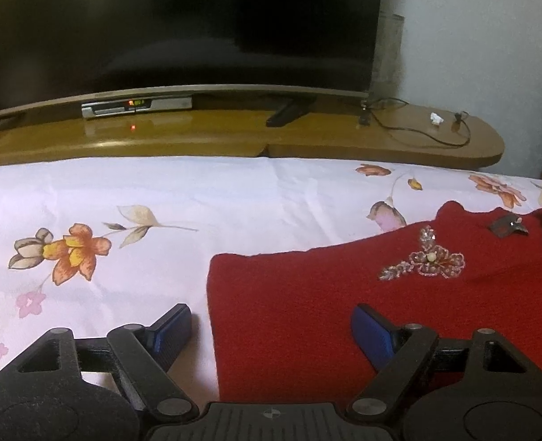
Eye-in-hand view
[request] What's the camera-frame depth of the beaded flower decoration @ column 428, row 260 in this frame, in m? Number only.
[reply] 0.191
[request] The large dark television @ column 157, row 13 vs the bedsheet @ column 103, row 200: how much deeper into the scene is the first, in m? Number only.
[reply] 0.318
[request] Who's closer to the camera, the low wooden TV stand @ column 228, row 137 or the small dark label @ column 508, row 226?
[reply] small dark label
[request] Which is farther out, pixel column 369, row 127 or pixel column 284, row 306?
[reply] pixel column 369, row 127
